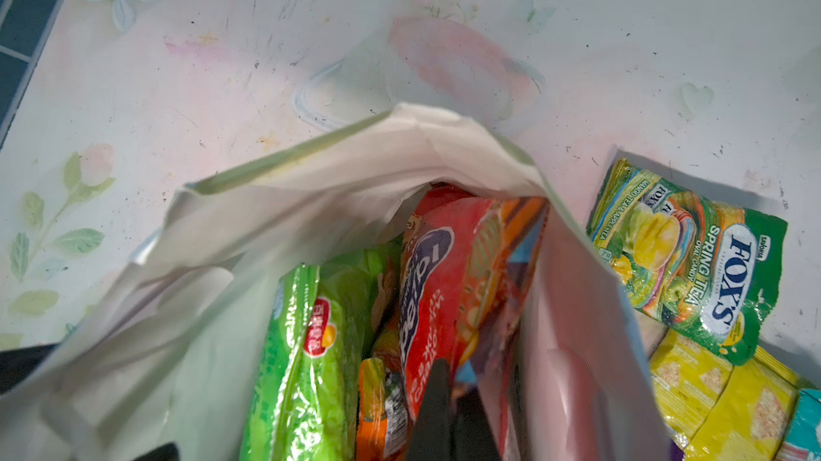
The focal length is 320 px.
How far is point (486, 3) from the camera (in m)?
0.370
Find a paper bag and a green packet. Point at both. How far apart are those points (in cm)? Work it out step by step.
Paper bag: pixel (588, 407), depth ≈ 6.5 cm
Green packet: pixel (690, 251), depth ≈ 29.8 cm
Difference across the image ≈ 19.9 cm
Depth difference = 29.8 - 6.5 = 23.3 cm
Straight-line distance = sqrt(difference across the image^2 + depth difference^2) = sqrt(19.9^2 + 23.3^2) = 30.6 cm
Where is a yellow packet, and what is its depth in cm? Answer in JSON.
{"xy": [739, 437], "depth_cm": 28.3}
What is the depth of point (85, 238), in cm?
35.0
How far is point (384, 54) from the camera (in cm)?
36.6
